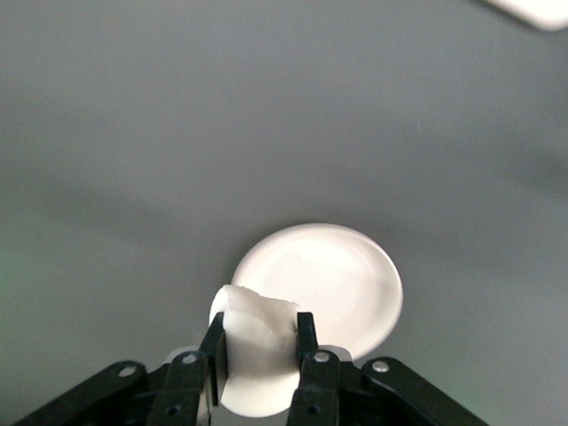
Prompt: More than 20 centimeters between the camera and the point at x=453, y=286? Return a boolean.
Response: true

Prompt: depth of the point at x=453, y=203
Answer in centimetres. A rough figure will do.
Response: 39 centimeters

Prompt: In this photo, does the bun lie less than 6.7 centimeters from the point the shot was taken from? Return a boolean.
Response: false

